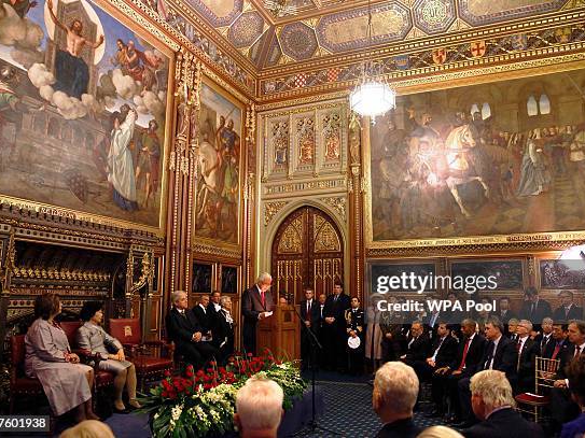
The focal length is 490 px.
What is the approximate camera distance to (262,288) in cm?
947

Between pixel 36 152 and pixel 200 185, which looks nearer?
pixel 36 152

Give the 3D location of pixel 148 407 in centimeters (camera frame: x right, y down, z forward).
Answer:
(-139, 182, 475)

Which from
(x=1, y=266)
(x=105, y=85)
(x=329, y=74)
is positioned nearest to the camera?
(x=1, y=266)

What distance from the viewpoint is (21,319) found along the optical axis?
22.7 feet

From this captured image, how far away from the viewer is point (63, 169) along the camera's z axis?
25.9ft

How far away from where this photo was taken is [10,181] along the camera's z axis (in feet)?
23.1

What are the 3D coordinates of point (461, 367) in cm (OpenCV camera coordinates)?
(247, 217, 707)

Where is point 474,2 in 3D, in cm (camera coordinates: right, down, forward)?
(427, -507, 1135)

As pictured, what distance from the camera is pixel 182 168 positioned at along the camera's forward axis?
1061 cm

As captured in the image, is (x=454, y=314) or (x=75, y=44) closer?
(x=75, y=44)

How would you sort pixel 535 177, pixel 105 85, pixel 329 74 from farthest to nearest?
pixel 329 74 → pixel 535 177 → pixel 105 85

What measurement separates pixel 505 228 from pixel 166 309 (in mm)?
7623

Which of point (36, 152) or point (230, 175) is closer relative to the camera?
point (36, 152)

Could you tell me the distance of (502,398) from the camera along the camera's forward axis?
10.7ft

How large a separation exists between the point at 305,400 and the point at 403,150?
25.3 ft

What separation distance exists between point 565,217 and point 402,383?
937cm

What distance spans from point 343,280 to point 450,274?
105 inches

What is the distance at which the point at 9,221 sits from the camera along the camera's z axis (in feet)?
21.5

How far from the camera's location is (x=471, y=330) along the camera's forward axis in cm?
719

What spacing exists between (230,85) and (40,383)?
8.88 meters

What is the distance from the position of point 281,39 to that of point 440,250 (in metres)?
7.01

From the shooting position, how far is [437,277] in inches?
450
